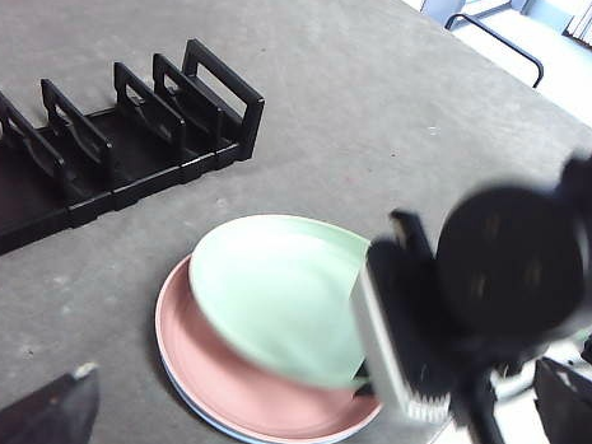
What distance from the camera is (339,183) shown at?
2.183 ft

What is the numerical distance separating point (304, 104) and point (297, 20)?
21.7cm

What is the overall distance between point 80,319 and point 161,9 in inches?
20.38

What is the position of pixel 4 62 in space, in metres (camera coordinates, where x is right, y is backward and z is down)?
(-0.321, -0.659, -0.175)

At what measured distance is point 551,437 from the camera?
0.110 metres

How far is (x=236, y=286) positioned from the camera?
0.505 meters

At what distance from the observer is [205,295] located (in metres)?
0.481

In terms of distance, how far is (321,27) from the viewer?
0.912 m

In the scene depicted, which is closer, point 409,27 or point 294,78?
point 294,78

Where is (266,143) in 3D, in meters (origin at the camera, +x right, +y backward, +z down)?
(-0.034, -0.682, -0.092)

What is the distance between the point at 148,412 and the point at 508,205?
317 mm

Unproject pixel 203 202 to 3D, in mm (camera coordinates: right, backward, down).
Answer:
(-94, -589, -19)

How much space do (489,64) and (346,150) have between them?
16.40 inches

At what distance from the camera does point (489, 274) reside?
0.229 meters

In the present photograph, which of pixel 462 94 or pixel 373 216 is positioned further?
pixel 462 94

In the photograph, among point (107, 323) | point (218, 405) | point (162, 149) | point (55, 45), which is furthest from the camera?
point (55, 45)

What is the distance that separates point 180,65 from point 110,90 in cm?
10.7

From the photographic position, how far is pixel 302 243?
1.809 ft

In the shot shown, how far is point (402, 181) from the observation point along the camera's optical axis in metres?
0.698

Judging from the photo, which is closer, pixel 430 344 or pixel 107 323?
pixel 430 344

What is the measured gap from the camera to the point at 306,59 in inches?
32.94

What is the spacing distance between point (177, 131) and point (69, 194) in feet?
0.388

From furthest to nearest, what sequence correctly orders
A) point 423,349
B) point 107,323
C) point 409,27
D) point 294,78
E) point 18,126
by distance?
point 409,27 > point 294,78 > point 18,126 > point 107,323 > point 423,349
